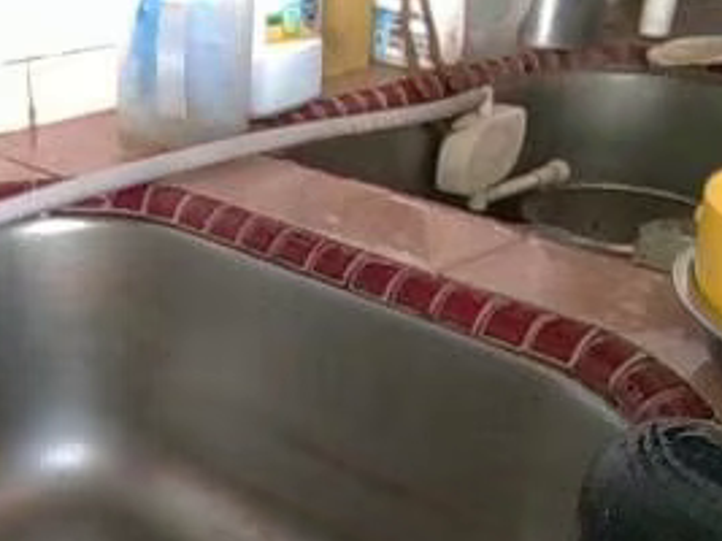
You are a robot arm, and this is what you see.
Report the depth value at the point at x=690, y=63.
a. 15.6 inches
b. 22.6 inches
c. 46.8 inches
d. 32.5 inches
d. 32.5 inches
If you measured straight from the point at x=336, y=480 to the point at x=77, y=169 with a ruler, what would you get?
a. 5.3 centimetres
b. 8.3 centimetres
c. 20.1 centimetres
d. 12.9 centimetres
c. 20.1 centimetres
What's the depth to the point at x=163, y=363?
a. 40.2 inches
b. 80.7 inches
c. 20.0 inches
c. 20.0 inches
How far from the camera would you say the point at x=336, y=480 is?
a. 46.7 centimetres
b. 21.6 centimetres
a. 46.7 centimetres
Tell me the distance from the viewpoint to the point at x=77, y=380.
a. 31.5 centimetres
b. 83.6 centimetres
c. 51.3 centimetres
c. 51.3 centimetres
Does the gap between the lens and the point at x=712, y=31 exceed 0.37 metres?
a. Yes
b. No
a. Yes
